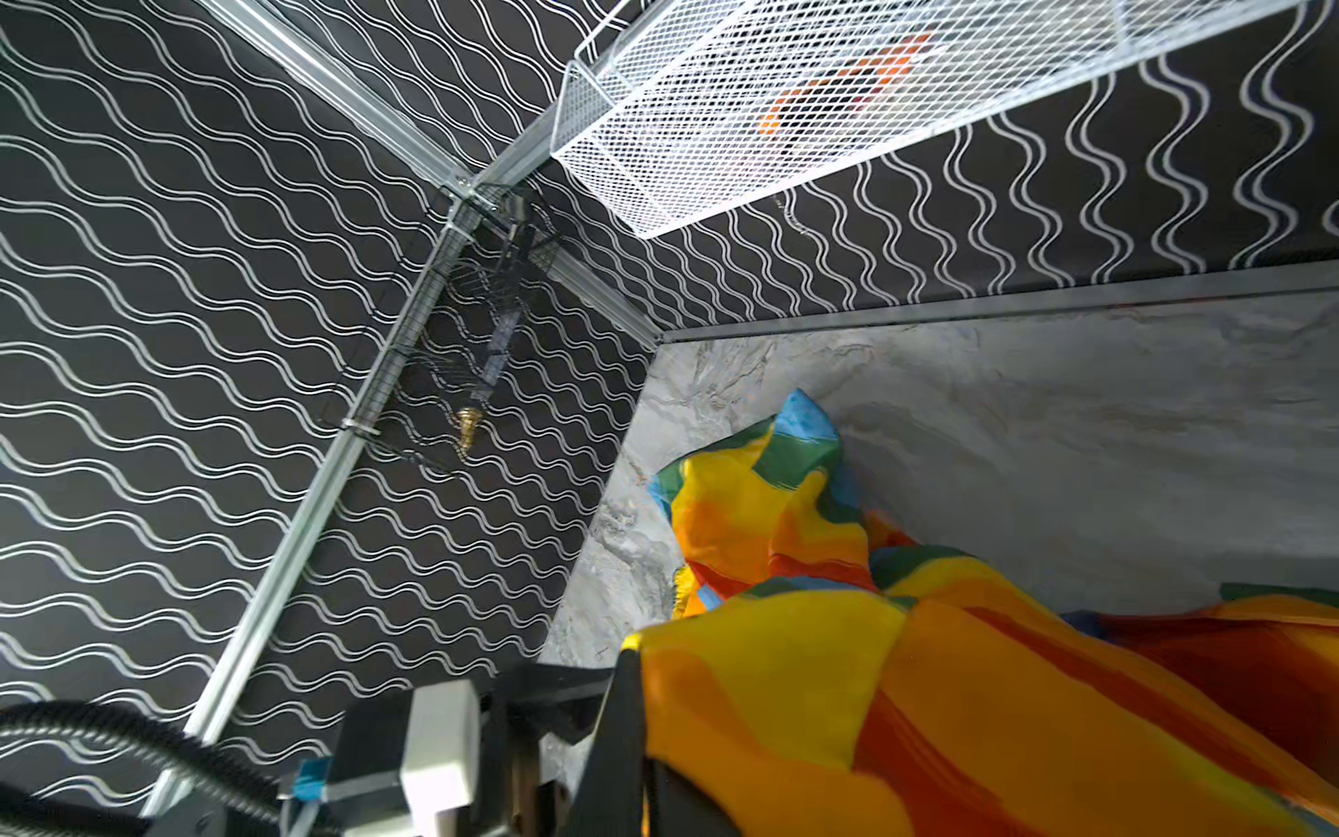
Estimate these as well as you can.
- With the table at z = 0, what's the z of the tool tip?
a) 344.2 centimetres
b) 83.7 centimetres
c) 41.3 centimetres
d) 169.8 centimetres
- c
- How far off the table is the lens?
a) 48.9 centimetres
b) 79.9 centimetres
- a
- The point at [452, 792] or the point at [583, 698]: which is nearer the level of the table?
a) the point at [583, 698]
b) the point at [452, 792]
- a
